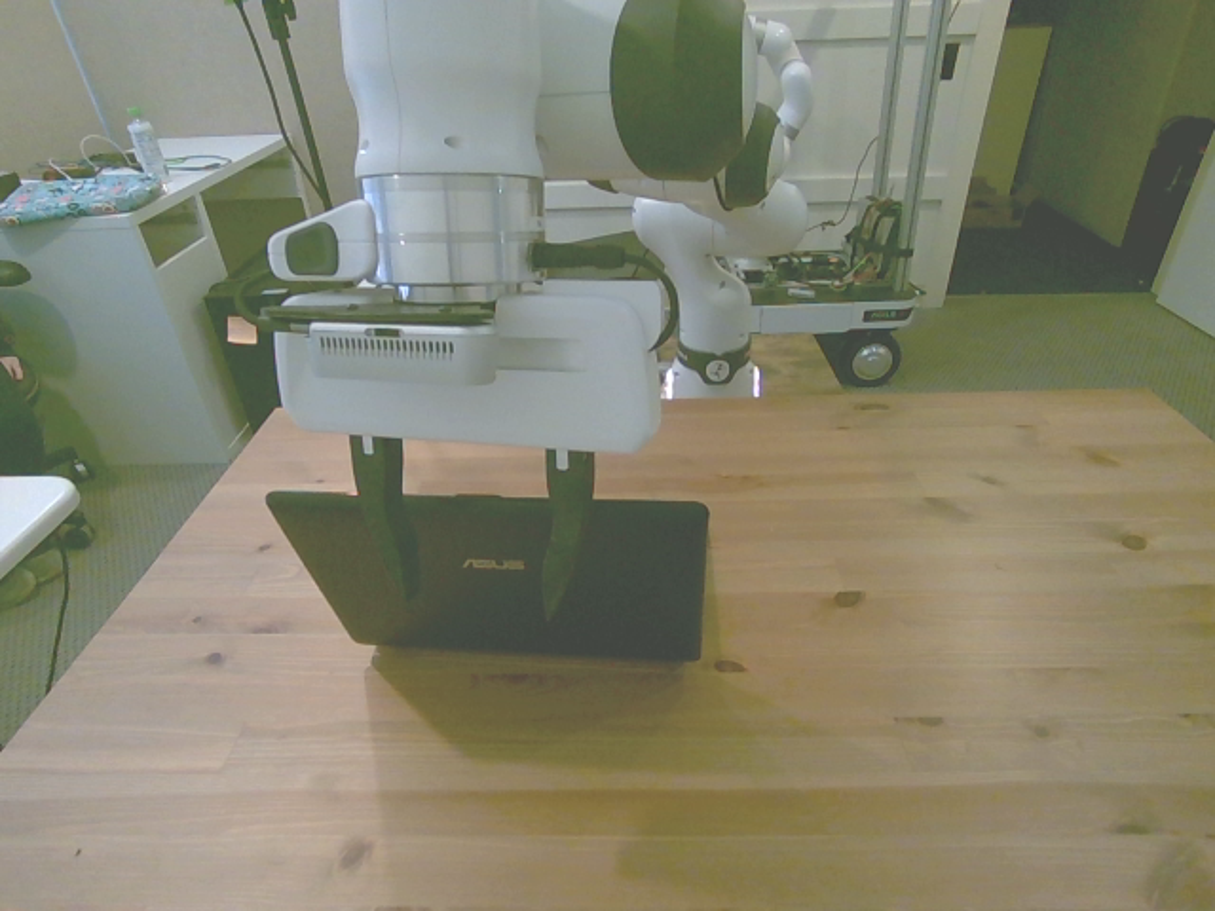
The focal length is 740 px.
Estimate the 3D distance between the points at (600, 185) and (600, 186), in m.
0.003
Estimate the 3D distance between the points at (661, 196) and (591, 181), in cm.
7.5
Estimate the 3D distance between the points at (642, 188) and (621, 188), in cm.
2.5
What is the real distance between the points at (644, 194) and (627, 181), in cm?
2.5
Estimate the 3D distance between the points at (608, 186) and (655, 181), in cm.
5.7
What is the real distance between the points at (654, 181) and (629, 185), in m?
0.029
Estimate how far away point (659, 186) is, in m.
0.753
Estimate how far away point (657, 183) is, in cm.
74.9
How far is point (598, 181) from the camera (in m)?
0.771
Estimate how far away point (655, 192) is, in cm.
76.4
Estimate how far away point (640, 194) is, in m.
0.778
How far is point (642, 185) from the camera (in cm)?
75.8
